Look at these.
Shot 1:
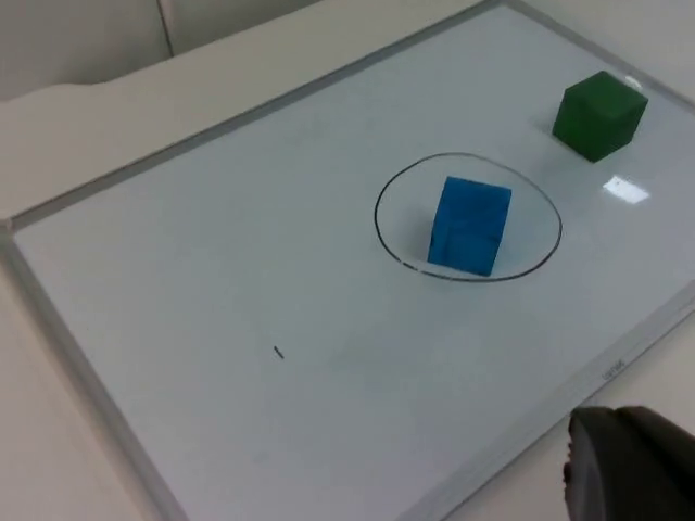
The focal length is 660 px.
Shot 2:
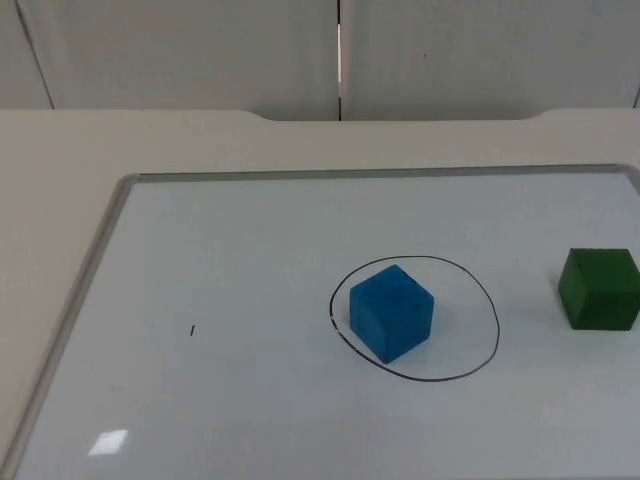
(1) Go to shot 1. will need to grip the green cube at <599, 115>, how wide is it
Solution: 7.3 centimeters
